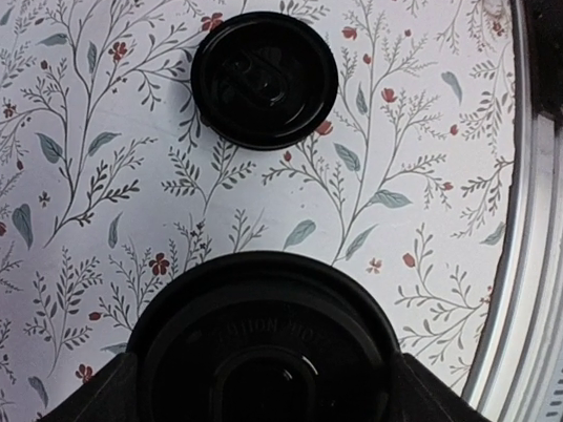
How far is the spot at 322,173 from where the picture was taken? Answer: About 236 mm
Estimate how far the spot at 477,85 lies from the spot at 322,173 in the physical scene. Answer: About 153 mm
Length of the straight line joining the spot at 478,142 and the spot at 234,205? Answer: About 189 mm
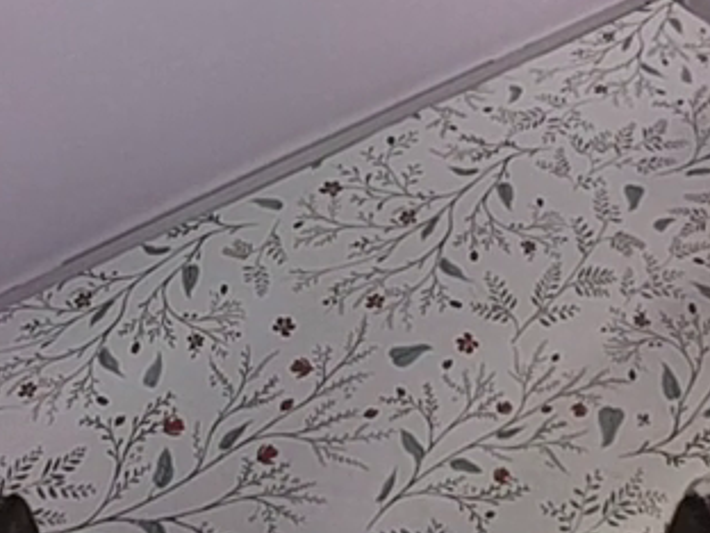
How far is the spot at 299,153 from where the picture was taken? Answer: About 715 mm
Estimate how far the spot at 12,518 lies from the spot at 469,53 in the physical scene. Answer: About 743 mm
Length of the straight line joining the spot at 199,310 and the spot at 299,153? Answer: About 187 mm
